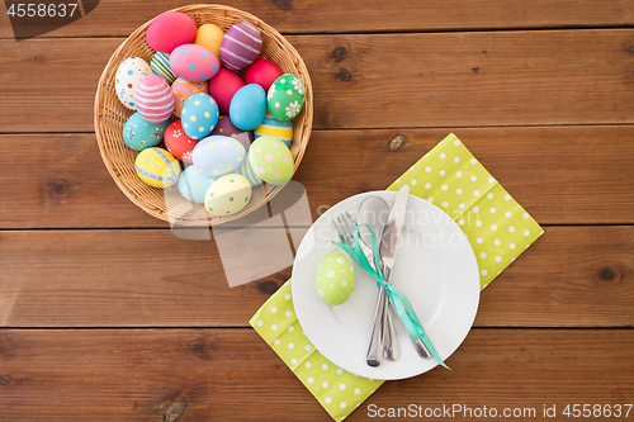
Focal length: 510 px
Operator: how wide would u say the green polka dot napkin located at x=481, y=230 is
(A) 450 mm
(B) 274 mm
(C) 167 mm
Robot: C
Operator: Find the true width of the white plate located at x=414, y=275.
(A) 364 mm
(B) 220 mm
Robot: B
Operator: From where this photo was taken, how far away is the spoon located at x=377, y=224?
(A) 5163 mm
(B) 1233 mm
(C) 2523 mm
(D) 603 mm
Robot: D
